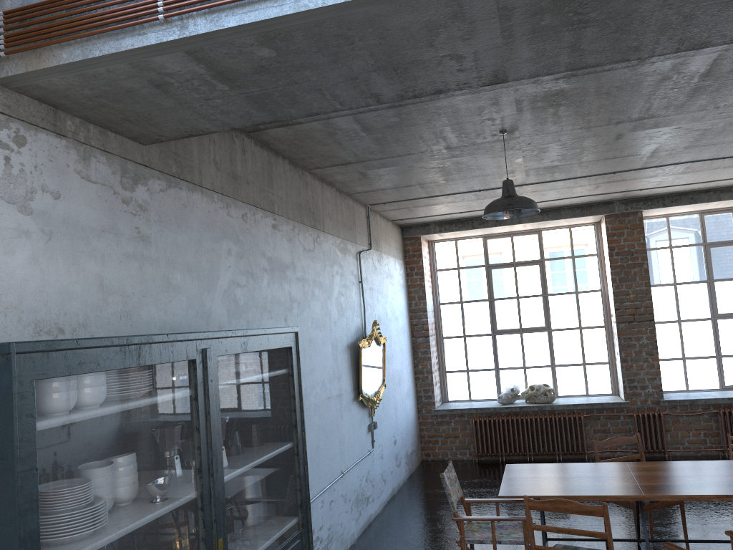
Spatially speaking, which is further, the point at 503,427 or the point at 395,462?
the point at 503,427

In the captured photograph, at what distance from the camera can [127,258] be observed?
138 inches

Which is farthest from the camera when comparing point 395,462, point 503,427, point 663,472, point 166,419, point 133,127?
point 503,427

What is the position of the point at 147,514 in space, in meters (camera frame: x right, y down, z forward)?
(-0.88, 0.96, 2.55)

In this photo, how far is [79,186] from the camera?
10.4 ft

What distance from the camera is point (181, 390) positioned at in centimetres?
287

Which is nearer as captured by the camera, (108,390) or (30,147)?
(108,390)

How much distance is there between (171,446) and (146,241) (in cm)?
138

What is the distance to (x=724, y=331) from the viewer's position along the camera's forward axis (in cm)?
1006

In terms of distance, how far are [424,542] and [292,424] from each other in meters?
3.27

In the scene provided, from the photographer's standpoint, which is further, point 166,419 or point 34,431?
point 166,419

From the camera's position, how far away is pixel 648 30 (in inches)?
107

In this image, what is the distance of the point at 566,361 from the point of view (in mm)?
10670

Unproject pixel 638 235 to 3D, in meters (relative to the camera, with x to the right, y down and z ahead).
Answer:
(4.17, -0.61, 9.75)

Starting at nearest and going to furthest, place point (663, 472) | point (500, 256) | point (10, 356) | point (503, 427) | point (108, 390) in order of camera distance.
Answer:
point (10, 356)
point (108, 390)
point (663, 472)
point (503, 427)
point (500, 256)

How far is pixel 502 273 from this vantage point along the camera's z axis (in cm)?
1104

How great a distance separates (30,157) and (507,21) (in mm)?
2175

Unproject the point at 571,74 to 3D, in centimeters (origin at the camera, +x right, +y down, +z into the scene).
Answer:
(143, -140, 442)

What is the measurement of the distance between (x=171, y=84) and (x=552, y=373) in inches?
360

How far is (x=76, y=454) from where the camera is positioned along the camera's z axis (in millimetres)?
2207

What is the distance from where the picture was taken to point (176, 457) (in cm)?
278

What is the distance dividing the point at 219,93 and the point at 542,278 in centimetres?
869

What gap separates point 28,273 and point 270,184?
9.49ft
